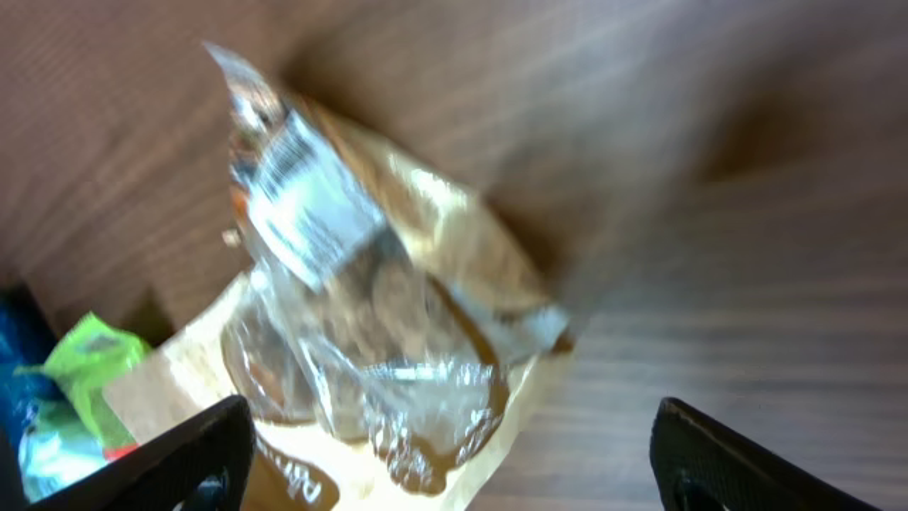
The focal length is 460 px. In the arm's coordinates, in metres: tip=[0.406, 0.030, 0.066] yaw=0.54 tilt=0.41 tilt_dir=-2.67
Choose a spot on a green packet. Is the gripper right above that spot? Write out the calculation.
Green packet: at (100, 349)
Where the gripper would land: (538, 278)
Gap right in the image ≈ -0.243 m
Gap up in the image ≈ -0.085 m
Image right, in the arm's axes = (cos(yaw), sin(yaw)) = (cos(0.54), sin(0.54)) = (0.858, 0.514)
Image up, in the arm's axes = (-sin(yaw), cos(yaw)) = (-0.514, 0.858)
Move = gap right × image right + gap up × image up = -0.243 × (0.858, 0.514) + (-0.085) × (-0.514, 0.858) = (-0.165, -0.198) m
Goal = tip + move = (0.406, 0.030) + (-0.165, -0.198) = (0.241, -0.168) m
Distance to move = √((-0.165)² + (-0.198)²) = 0.258 m
Lined up (within 0.02 m)? 0.258 ≥ 0.02, so no
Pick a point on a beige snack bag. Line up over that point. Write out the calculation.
Beige snack bag: at (383, 332)
Where the gripper would land: (538, 278)
Gap right in the image ≈ -0.046 m
Gap up in the image ≈ -0.018 m
Image right, in the arm's axes = (cos(yaw), sin(yaw)) = (cos(0.54), sin(0.54)) = (0.858, 0.514)
Image up, in the arm's axes = (-sin(yaw), cos(yaw)) = (-0.514, 0.858)
Move = gap right × image right + gap up × image up = -0.046 × (0.858, 0.514) + (-0.018) × (-0.514, 0.858) = (-0.030, -0.039) m
Goal = tip + move = (0.406, 0.030) + (-0.030, -0.039) = (0.376, -0.009) m
Distance to move = √((-0.030)² + (-0.039)²) = 0.049 m
Lined up before moving (within 0.02 m)? 0.049 ≥ 0.02, so no
